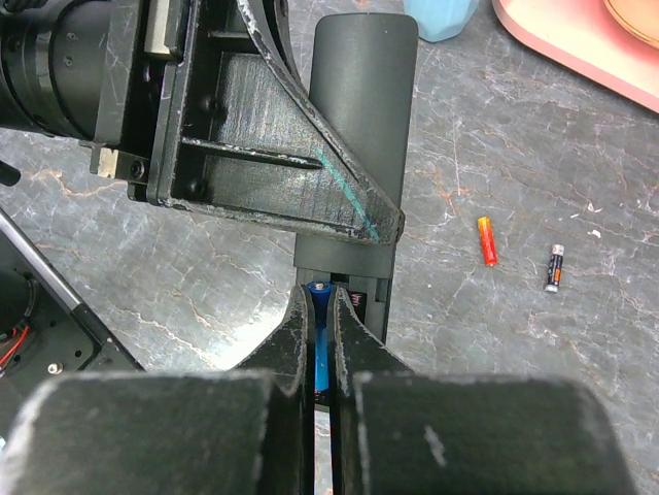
Give the 3D distance separating the dark battery at (554, 269) and the point at (36, 253). Measure in centimetres. Round it. Reply in plain English. That's roughly 48 cm.
What is the distance between the camera and the point at (586, 135) in centimetres? Round it. Reply in plain English. Estimated at 38 cm.
What distance is the orange battery at (487, 239) from the camera at in centimetres? Round it. Reply in plain English. Estimated at 35 cm.
how far behind the point at (414, 26), depth-wise, is the dark battery at (554, 269) in centimetres? Round it. Reply in plain English. My estimate is 20 cm.
So how far away from us is the point at (36, 253) in this picture in centimetres? Round it. Reply in plain English. Close to 40 cm.
Tell me how far it is between the orange battery at (487, 239) and the point at (222, 410). Measure in centimetres. Round it. Reply in plain English. Roughly 35 cm.
Say the depth of the point at (390, 168). Measure in centimetres. Round it. Reply in plain English. I'd say 15 cm.
